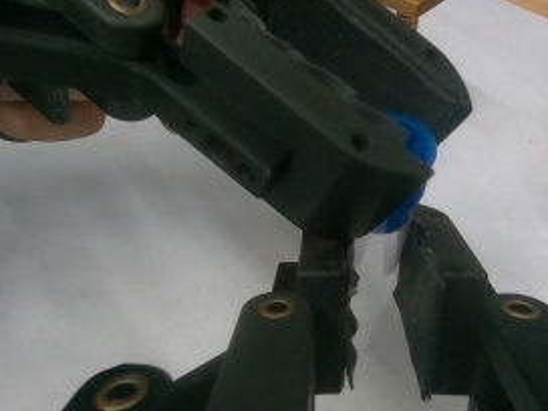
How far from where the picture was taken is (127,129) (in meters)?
0.329

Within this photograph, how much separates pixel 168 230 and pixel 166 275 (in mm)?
30

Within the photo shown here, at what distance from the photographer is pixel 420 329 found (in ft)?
0.266

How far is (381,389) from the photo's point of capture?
0.196m

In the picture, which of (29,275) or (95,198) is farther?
(95,198)

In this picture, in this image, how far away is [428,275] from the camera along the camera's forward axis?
7.7 centimetres

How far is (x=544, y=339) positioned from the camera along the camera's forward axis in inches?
2.29

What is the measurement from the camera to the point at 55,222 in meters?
0.282

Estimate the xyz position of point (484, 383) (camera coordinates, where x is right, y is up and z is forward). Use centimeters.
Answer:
(3.5, -2.9, 6.8)

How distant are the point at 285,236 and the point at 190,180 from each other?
0.078 m

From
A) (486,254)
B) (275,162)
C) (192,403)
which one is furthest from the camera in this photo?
(486,254)

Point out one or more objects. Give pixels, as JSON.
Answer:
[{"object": "cap", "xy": [416, 146]}]

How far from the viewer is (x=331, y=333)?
76mm

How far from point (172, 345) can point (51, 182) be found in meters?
0.149

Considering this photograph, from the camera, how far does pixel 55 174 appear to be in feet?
1.011

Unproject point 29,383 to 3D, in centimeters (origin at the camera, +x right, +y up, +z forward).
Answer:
(-11.5, -8.5, 22.1)

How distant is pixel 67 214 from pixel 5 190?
5.2 centimetres

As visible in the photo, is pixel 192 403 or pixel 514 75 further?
pixel 514 75
